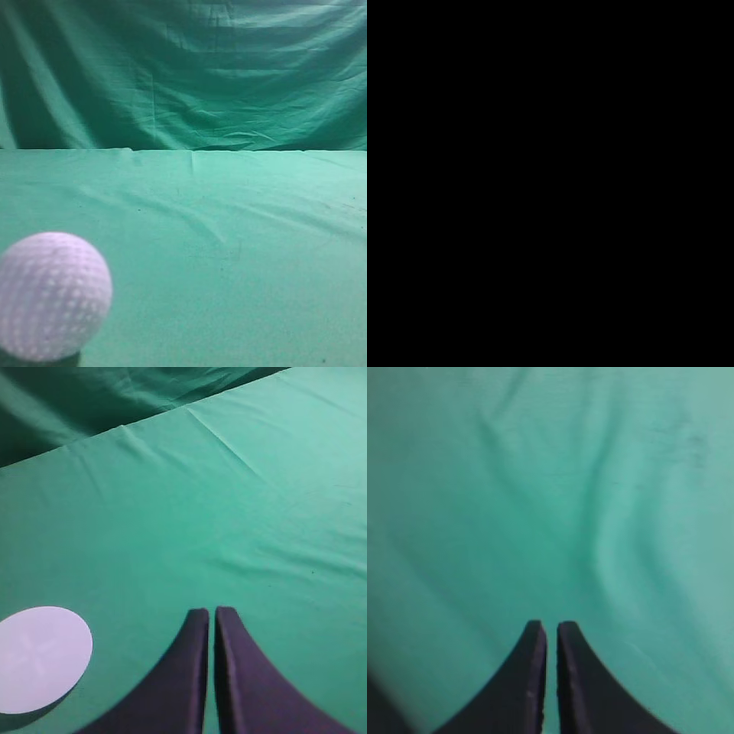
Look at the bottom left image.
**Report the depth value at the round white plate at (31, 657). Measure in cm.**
about 40.2 centimetres

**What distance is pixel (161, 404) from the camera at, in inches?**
about 30.2 inches

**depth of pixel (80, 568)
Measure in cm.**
about 48.7 centimetres

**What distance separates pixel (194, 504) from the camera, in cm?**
about 54.0 centimetres

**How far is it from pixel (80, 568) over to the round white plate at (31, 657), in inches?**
about 4.9 inches

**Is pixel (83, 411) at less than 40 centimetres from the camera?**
no

